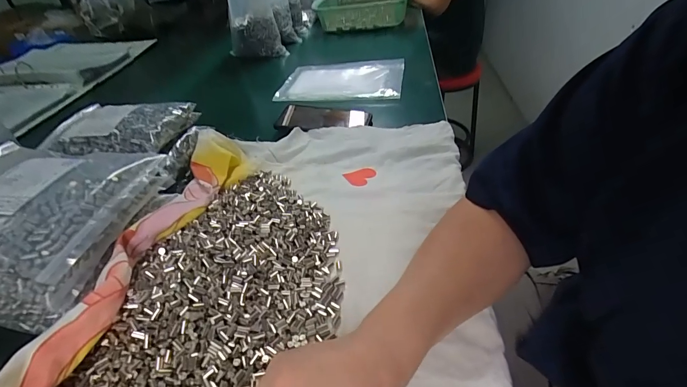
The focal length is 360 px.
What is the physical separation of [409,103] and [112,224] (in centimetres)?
53.6

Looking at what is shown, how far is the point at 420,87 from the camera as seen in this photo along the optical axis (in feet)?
2.402

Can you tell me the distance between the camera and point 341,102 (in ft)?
2.328

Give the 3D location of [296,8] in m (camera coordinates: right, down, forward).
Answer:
(-0.146, -0.578, 1.113)

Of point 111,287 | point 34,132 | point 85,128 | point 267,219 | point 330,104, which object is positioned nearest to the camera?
point 111,287

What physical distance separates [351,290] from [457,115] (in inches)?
56.30

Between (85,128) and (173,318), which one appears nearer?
(173,318)

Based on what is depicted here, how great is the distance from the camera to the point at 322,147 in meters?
0.571

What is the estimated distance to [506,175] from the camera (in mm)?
291

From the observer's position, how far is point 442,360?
29.5 centimetres

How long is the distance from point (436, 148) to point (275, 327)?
1.144 ft

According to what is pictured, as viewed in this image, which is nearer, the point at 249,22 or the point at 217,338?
the point at 217,338

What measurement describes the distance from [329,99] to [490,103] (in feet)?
3.676

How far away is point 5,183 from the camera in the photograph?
362mm

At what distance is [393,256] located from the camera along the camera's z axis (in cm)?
38.9

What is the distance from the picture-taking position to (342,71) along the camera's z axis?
815 millimetres

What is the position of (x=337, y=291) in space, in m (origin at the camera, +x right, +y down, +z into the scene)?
(-0.006, 0.099, 0.358)

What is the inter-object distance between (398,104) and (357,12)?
1.545ft

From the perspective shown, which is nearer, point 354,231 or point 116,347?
point 116,347

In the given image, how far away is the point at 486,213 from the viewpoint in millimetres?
313

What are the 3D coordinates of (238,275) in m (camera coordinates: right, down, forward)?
(-0.106, 0.083, 0.359)

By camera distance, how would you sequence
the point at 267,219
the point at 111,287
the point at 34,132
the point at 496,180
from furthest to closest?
the point at 34,132 → the point at 267,219 → the point at 111,287 → the point at 496,180

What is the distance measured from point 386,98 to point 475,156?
116.0cm
